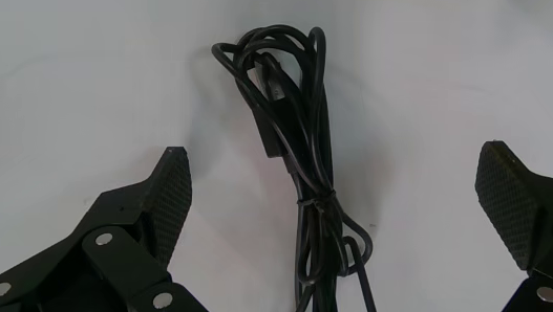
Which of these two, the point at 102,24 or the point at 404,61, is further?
the point at 404,61

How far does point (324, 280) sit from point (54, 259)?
99 mm

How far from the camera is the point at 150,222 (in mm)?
116

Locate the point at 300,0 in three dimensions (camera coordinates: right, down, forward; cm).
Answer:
(0.9, -6.0, 17.3)

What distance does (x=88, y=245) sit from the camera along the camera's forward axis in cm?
10.2

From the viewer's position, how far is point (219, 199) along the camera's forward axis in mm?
172

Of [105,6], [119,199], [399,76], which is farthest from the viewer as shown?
[399,76]

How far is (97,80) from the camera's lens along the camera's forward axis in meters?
0.15

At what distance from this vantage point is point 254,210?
177 millimetres

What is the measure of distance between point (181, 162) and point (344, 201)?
7.5 centimetres

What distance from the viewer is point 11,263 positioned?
0.15 meters

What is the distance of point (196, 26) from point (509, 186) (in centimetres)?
11.6

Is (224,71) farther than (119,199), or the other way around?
(224,71)

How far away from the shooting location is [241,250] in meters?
0.18

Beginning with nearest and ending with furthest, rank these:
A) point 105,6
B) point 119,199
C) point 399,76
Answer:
point 119,199, point 105,6, point 399,76

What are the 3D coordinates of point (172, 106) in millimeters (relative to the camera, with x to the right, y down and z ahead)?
(-36, -18, 164)

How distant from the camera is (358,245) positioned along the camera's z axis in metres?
0.19

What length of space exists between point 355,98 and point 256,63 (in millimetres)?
46

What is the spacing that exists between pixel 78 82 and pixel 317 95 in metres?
0.08

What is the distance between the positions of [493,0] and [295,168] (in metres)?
0.12

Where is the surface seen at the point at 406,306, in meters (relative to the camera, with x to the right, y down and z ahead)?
(0.058, 0.067, 0.203)

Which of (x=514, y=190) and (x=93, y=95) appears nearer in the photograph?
(x=514, y=190)

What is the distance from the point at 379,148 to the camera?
19.0cm
